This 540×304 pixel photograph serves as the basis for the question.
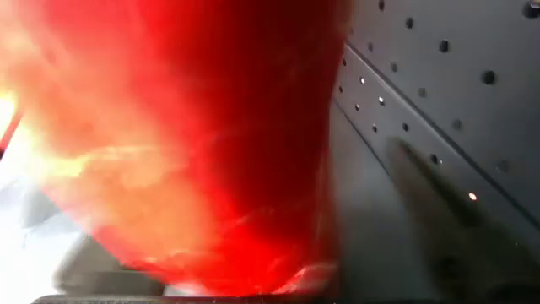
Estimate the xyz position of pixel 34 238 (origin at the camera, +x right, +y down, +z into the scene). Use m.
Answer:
(-0.159, 0.059, 0.185)

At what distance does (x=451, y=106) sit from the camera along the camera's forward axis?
12.8 centimetres

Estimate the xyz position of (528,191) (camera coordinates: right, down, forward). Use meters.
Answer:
(0.099, 0.015, 0.105)

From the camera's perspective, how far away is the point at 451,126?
13.1 centimetres

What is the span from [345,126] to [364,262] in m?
0.114

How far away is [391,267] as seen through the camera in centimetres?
15.8

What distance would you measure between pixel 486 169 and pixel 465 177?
0.51 inches

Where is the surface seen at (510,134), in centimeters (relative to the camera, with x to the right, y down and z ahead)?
(9.3, -0.6, 10.5)

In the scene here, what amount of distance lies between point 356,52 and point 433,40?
0.073 m

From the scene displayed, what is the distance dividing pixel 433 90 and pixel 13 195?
0.295m

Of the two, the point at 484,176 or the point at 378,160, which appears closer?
the point at 484,176

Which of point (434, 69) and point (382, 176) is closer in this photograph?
point (434, 69)

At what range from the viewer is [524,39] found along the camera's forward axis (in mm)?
93

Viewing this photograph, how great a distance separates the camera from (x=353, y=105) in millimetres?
219

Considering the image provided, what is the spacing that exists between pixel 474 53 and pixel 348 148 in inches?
4.61

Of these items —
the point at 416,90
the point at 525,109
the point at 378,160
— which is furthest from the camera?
the point at 378,160

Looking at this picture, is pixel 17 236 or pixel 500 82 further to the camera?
pixel 17 236

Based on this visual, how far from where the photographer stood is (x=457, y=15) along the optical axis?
0.114 meters

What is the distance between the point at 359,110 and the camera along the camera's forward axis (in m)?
0.214

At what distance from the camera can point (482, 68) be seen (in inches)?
4.29

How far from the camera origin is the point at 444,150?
0.457ft

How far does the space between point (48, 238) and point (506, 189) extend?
10.28 inches

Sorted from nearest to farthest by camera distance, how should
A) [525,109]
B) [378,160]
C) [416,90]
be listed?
[525,109] < [416,90] < [378,160]
